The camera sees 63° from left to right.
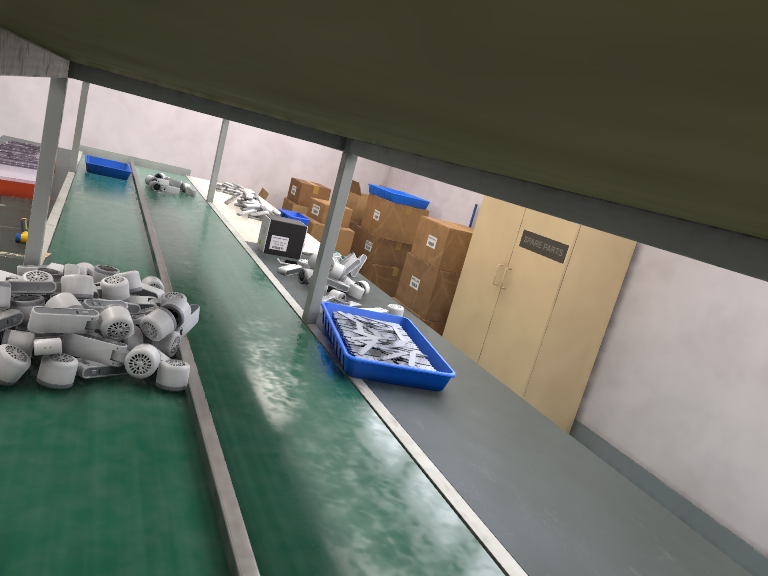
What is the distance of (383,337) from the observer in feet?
5.455

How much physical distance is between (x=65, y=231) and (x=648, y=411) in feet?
9.103

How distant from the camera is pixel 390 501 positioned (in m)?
1.012

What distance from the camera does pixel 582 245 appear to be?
322.3cm

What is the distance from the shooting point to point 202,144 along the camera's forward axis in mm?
5592

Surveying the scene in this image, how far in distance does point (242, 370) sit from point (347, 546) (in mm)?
596

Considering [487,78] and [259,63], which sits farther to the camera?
[259,63]

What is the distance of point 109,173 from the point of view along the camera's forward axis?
3.590 m

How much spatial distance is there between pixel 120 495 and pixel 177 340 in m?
0.528

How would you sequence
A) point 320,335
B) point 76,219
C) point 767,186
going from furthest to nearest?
point 76,219 → point 320,335 → point 767,186

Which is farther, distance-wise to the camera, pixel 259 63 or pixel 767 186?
pixel 259 63

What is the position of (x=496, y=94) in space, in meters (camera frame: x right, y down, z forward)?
(0.026, -0.045, 0.143)

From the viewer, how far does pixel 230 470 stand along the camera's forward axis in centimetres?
97.7

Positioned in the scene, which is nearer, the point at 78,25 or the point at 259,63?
the point at 259,63

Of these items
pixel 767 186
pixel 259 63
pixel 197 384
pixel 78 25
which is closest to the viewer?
pixel 767 186

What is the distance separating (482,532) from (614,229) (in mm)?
517

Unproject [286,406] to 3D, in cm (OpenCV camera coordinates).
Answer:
(-19.7, 23.9, 125.5)

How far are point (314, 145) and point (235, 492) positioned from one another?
5.356 metres

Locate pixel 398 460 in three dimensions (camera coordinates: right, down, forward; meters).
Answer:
(0.027, 0.321, 1.157)

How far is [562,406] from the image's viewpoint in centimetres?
351.2

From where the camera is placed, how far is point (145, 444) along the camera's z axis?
985mm

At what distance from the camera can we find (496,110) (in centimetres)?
17.4

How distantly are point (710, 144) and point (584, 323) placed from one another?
342.4 cm
